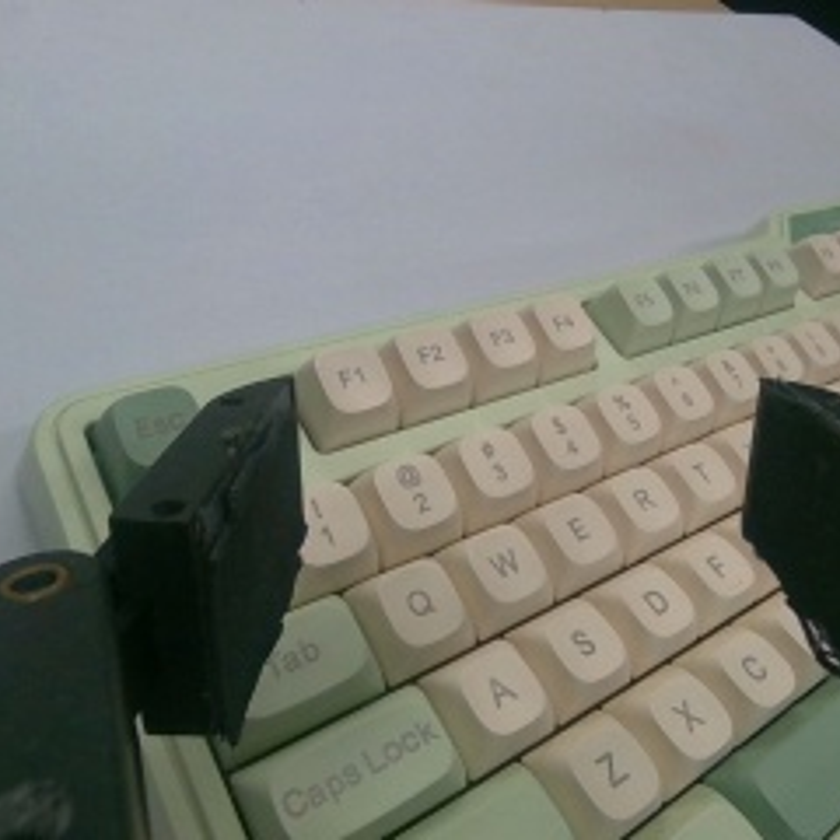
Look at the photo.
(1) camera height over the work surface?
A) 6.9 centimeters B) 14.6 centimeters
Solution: B
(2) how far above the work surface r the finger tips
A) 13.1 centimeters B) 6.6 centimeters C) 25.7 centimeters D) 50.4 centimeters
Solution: B
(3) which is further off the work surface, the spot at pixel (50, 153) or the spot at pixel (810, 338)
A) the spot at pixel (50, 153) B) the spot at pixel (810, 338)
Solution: B
